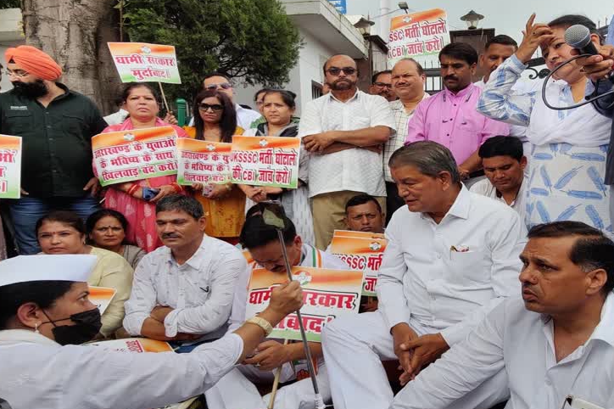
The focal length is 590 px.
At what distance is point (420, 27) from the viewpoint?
6.73 meters

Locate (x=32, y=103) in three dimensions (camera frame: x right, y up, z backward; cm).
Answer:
(-227, 83, -488)

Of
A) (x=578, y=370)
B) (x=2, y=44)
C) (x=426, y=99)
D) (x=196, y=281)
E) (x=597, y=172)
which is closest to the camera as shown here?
(x=578, y=370)

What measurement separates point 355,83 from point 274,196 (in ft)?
3.82

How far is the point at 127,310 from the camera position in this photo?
13.8 ft

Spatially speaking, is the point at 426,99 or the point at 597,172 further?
the point at 426,99

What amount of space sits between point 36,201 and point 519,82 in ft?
13.2

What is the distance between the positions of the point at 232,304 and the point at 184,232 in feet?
1.97

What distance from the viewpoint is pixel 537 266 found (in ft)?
7.79

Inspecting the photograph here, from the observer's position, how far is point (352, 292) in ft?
12.1

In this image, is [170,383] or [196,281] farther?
[196,281]

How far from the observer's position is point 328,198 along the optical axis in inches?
193

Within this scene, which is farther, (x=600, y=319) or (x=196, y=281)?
(x=196, y=281)

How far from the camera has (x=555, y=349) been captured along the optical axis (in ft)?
7.92

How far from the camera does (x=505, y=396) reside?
312 cm

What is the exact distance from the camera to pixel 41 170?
15.9 ft

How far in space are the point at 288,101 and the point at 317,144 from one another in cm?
61

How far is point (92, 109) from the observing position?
202 inches

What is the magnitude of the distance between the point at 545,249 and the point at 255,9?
30.9 ft

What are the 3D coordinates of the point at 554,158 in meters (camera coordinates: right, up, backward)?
(1.41, 0.26, -3.40)

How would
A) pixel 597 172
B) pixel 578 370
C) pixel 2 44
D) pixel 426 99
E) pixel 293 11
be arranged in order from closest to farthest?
pixel 578 370
pixel 597 172
pixel 426 99
pixel 293 11
pixel 2 44

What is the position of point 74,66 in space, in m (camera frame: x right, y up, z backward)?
(-2.65, 1.57, -6.72)

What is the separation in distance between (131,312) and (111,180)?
125 cm
